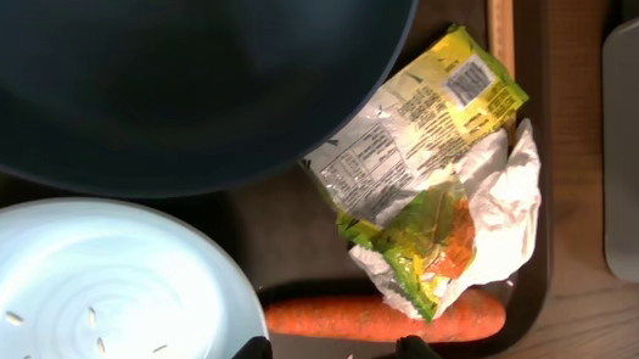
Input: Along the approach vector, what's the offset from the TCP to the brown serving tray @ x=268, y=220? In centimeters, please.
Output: 9.9 cm
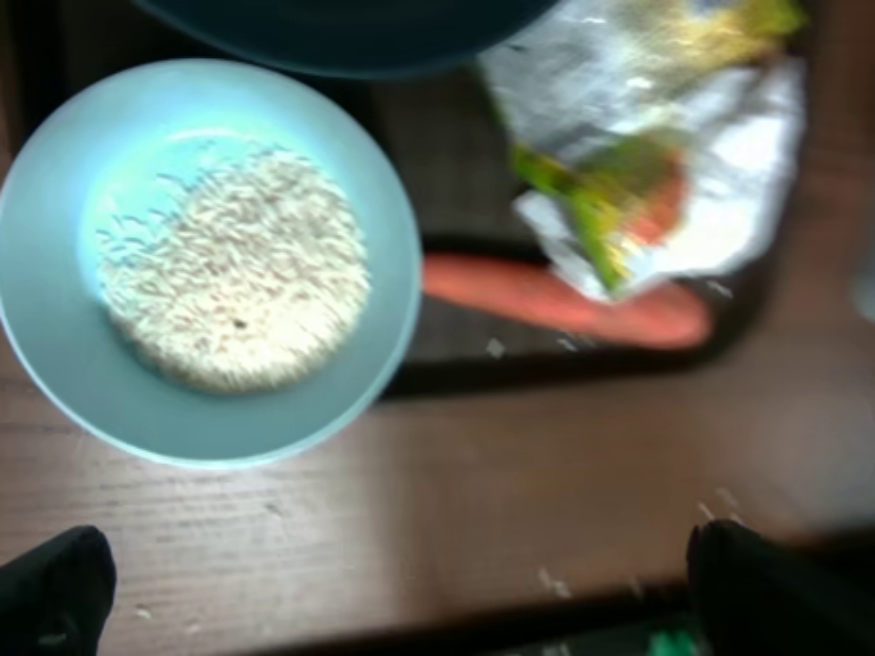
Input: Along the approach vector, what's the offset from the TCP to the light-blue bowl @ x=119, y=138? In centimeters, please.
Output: 12.9 cm
